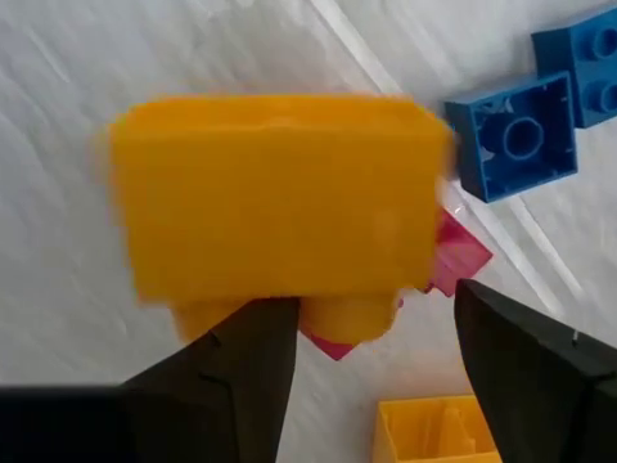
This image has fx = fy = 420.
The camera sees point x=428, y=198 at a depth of 8.7 centimeters.
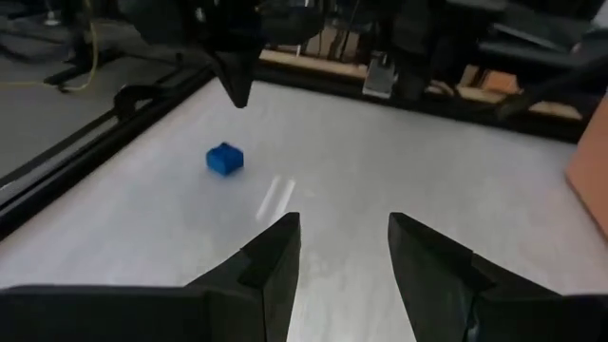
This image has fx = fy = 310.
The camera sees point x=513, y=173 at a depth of 42.3 centimeters.
